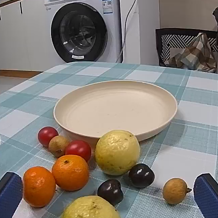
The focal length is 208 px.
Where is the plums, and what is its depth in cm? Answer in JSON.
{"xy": [141, 175], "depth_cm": 21.1}
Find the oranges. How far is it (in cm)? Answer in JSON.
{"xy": [70, 172], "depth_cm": 20.7}
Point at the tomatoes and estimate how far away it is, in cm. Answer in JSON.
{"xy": [77, 150], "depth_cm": 24.5}
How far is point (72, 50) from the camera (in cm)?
181.5
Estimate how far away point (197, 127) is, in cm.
31.6
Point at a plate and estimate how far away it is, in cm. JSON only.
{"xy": [116, 109], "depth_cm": 38.2}
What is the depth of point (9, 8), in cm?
204.7
